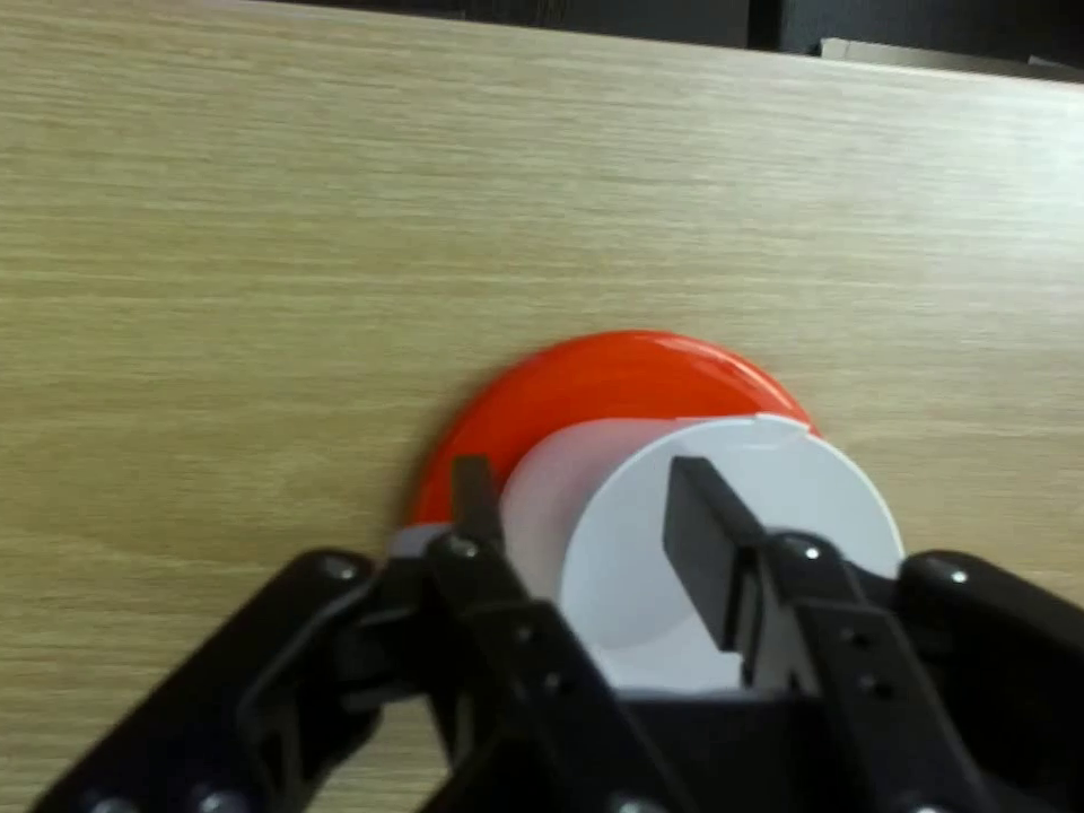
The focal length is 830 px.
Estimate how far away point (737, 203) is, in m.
0.26
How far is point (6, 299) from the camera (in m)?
0.23
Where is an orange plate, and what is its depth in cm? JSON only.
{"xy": [631, 374], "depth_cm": 24.6}
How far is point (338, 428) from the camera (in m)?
0.24
